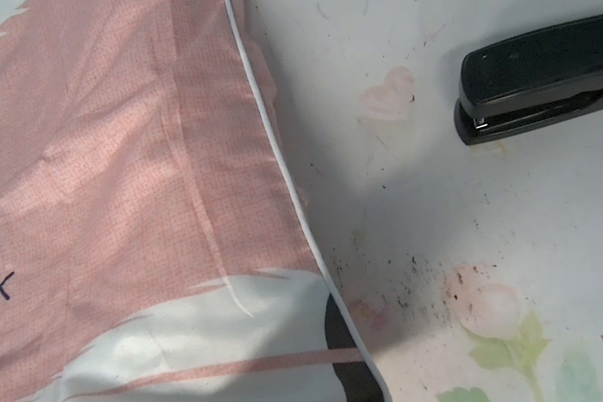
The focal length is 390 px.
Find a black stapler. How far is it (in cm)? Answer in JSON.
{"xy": [579, 64], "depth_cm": 17.9}
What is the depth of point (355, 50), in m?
0.265
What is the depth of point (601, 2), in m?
0.214
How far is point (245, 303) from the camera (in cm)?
17.6
